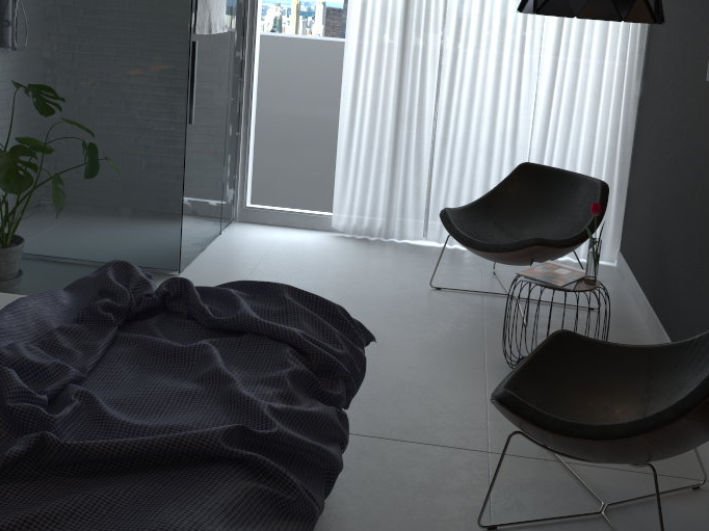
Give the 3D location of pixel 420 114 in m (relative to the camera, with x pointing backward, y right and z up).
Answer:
(-5.72, 0.42, 0.95)

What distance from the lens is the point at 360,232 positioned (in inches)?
237

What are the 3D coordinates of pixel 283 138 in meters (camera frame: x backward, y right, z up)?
(-6.04, -0.47, 0.84)

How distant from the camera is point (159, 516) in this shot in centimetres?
198

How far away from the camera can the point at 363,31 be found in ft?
18.4

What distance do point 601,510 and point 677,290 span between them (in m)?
1.57

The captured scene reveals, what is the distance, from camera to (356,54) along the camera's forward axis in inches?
225

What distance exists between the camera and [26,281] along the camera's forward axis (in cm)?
478

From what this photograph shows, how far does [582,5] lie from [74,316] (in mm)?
2178

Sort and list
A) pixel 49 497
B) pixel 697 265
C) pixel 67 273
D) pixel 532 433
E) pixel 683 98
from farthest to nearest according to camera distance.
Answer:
pixel 67 273 → pixel 683 98 → pixel 697 265 → pixel 532 433 → pixel 49 497

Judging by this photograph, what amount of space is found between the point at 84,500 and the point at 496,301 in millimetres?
3304

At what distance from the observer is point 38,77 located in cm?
483

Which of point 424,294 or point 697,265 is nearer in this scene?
point 697,265

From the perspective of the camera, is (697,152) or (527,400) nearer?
(527,400)

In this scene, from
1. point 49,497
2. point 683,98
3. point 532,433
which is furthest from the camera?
point 683,98

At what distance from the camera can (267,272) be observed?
17.1ft

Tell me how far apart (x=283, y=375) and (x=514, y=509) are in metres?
1.02

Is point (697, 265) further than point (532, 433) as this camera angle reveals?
Yes

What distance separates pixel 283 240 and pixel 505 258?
1672 mm

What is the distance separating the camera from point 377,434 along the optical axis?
11.5 ft

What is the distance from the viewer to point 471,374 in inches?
161

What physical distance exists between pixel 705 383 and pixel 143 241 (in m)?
3.27

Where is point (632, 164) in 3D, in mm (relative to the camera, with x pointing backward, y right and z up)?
(-5634, 1716, 620)
